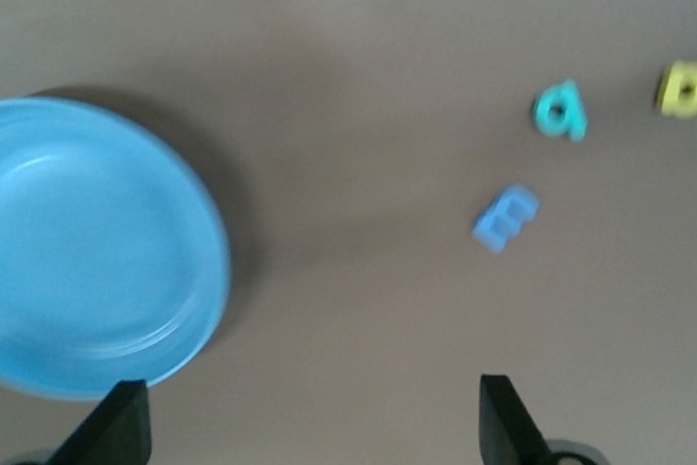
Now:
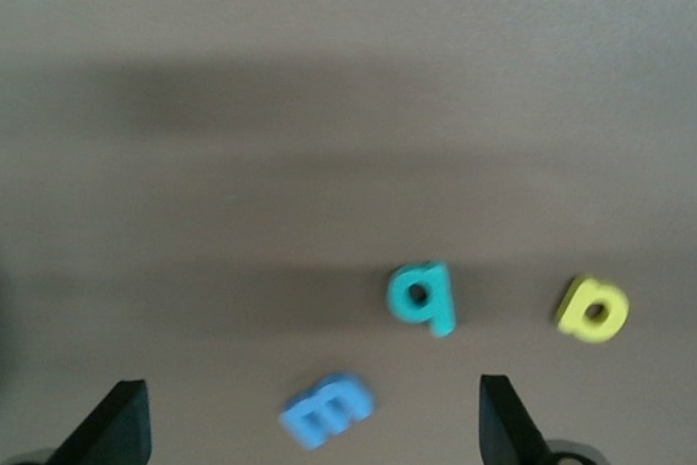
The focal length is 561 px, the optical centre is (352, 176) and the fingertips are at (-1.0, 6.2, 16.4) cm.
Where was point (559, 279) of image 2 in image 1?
[655, 69]
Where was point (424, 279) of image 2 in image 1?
[561, 96]
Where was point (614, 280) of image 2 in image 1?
[695, 59]
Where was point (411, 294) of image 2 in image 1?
[552, 113]
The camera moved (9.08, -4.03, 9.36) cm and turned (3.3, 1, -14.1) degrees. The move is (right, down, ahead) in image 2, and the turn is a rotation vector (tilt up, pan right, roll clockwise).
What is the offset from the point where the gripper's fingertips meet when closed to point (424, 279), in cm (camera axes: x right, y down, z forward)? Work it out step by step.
In image 1: (561, 96)
Lens distortion: small
With the camera's turn undone = (561, 96) rotated by (-3.3, -1, 14.1) degrees = (558, 180)
Shift in x = 558 − 424 = 134 px
Pixels from centre = 558 − 352 = 206 px
Depth = (focal length × move right − pixels from centre × move ahead) ÷ shift = (561 × 9.08 − 206 × 9.36) ÷ 134 = (5093.88 − 1928.16) ÷ 134 = 3165.72 ÷ 134 = 23.6 cm
Right of the camera = (x − centre x) × depth ÷ focal length = (424 − 352) × 23.6 ÷ 561 = 3.0 cm
Down from the camera = (y − centre y) × depth ÷ focal length = (279 − 176) × 23.6 ÷ 561 = 4.3 cm
Offset = (right, down, depth) − fingertips = (3.0, 4.3, 23.6) − (-1.0, 6.2, 16.4) = (4.0, -1.9, 7.2) cm
Would closing now pinch that exact spot? no
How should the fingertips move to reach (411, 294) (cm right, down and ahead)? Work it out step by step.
In image 1: (552, 113)
Lens distortion: small
With the camera's turn undone = (552, 113) rotated by (-3.3, -1, 14.1) degrees = (546, 194)
Shift in x = 546 − 411 = 135 px
Pixels from centre = 546 − 352 = 194 px
Depth = (focal length × move right − pixels from centre × move ahead) ÷ shift = (561 × 9.08 − 194 × 9.36) ÷ 135 = (5093.88 − 1815.84) ÷ 135 = 3278.04 ÷ 135 = 24.3 cm
Right of the camera = (x − centre x) × depth ÷ focal length = (411 − 352) × 24.3 ÷ 561 = 2.6 cm
Down from the camera = (y − centre y) × depth ÷ focal length = (294 − 176) × 24.3 ÷ 561 = 5.1 cm
Offset = (right, down, depth) − fingertips = (2.6, 5.1, 24.3) − (-1.0, 6.2, 16.4) = (3.6, -1.1, 7.9) cm
Would closing now pinch that exact spot? no
